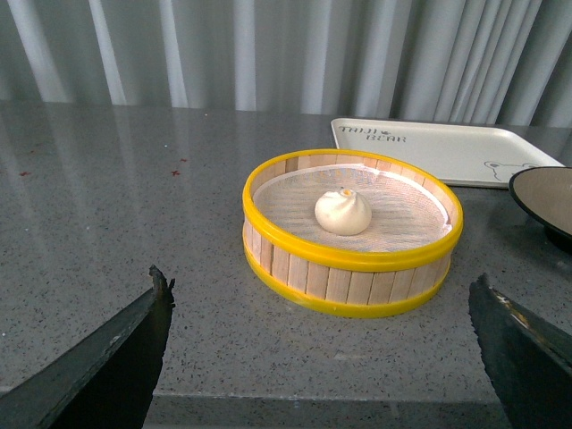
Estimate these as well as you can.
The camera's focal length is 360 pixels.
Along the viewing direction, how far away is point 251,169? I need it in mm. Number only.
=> 544
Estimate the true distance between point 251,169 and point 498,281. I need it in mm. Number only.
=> 354
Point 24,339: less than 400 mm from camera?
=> Yes.
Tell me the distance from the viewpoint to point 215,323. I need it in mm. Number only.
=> 291
